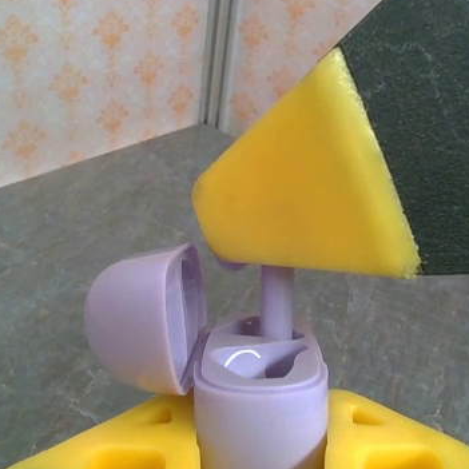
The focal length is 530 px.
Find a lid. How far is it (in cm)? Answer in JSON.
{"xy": [144, 311], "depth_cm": 7.1}
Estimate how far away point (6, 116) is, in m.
0.632
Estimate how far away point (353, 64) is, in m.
0.071
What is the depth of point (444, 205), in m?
0.075
